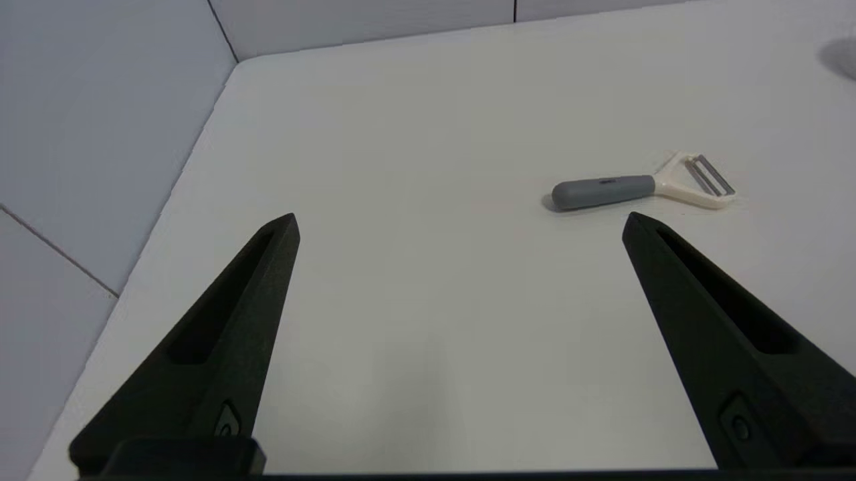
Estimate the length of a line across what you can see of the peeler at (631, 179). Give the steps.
Physical size ≈ 13.2 cm
Endpoints: (573, 180), (725, 179)
Size in pixels = sqrt((725 - 573)^2 + (180 - 179)^2) = 152 px
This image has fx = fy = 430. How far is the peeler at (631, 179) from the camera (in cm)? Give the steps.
Distance from the camera = focal length * physical size / size in pixels = 430 * 13.2 / 152 = 37.3 cm
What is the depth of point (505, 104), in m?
0.483
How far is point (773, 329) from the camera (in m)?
0.079
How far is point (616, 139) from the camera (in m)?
0.426
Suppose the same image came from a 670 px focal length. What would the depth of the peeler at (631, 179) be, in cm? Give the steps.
Distance from the camera = focal length * physical size / size in pixels = 670 * 13.2 / 152 = 58.2 cm
